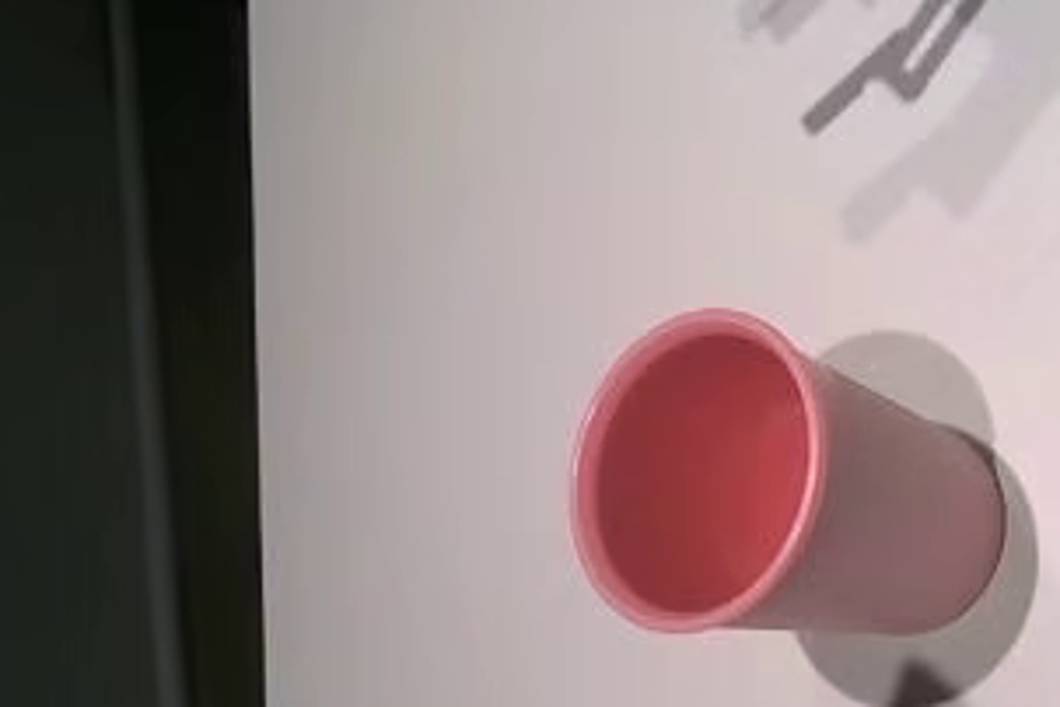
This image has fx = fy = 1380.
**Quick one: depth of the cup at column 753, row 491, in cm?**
32.9 centimeters

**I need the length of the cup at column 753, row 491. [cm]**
9.6 centimeters

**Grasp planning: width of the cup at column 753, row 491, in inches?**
2.3 inches

